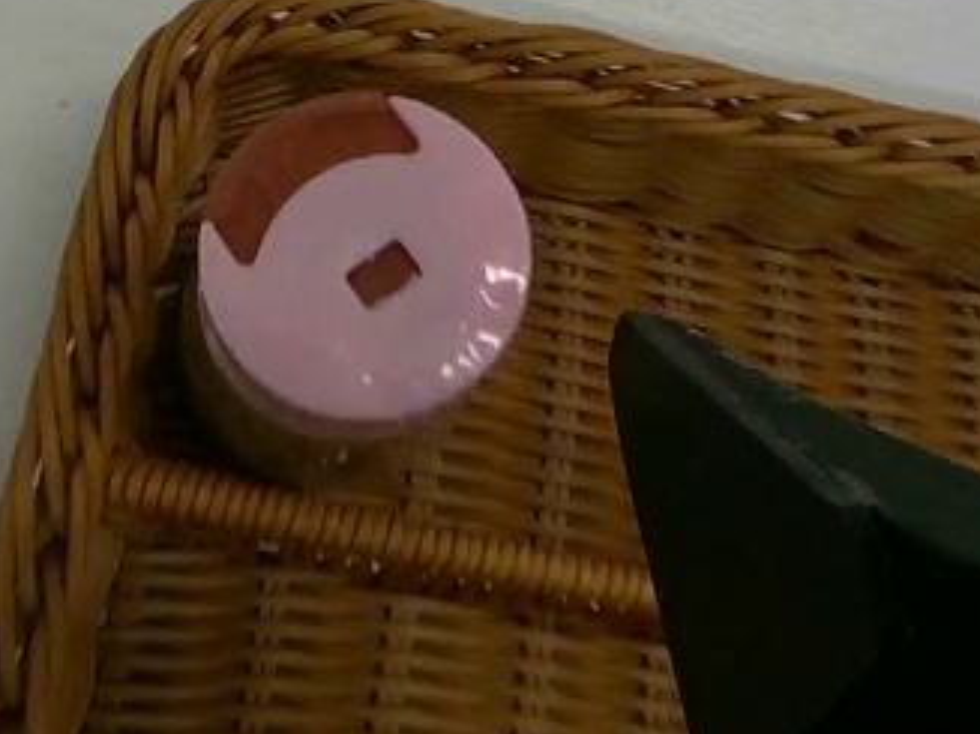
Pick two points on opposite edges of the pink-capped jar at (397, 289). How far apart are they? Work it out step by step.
Actual size ≈ 4.6 cm
Edge pixels: (196, 289), (525, 289)
Size in pixels = 525 - 196 = 329 px
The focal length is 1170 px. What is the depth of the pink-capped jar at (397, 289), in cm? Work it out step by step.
Distance = focal length × actual size / size in pixels = 1170 × 4.6 / 329 = 16.4 cm
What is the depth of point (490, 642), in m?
0.253
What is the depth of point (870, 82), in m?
0.310
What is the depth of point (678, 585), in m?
0.122
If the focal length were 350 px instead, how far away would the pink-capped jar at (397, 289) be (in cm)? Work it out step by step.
Distance = focal length × actual size / size in pixels = 350 × 4.6 / 329 = 4.9 cm
